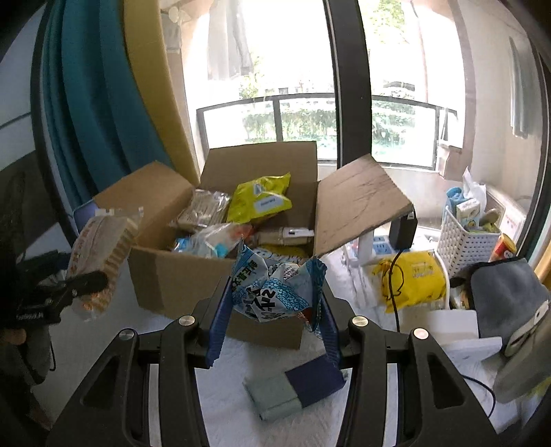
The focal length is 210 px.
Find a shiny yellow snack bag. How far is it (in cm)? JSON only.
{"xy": [259, 197], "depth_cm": 34.5}
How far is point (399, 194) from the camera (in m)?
0.200
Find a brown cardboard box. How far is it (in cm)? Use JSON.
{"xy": [358, 197], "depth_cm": 25.0}
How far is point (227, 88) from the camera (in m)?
1.624
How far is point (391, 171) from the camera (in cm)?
164.6
